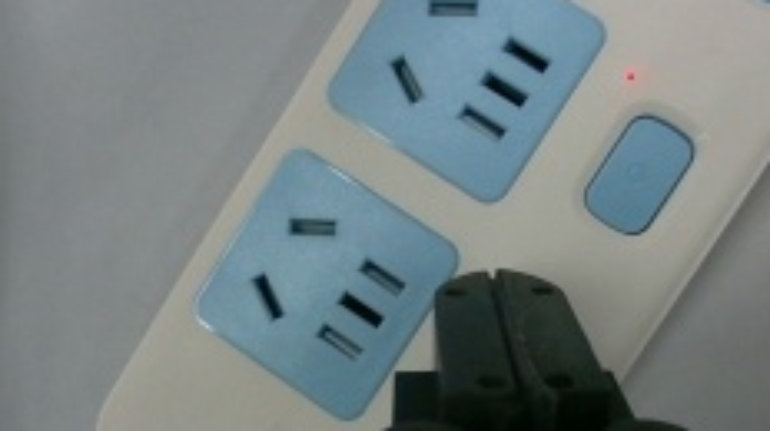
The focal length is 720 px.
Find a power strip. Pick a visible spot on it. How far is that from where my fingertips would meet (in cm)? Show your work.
Where the fingertips would meet: pixel (496, 330), depth ≈ 11.4 cm
Power strip: pixel (462, 167), depth ≈ 11.6 cm
Ahead = object depth − fingertip depth = 11.6 − 11.4 = 0.2 cm
Right of the fingertips ≈ -0.5 cm
Down from the fingertips ≈ -2.6 cm
Straight-line distance = √(ahead² + right² + down²) = √(0.2² + (-0.5)² + (-2.6)²) = 2.7 cm
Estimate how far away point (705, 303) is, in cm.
14.0
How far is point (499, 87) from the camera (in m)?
0.12
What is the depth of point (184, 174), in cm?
15.3
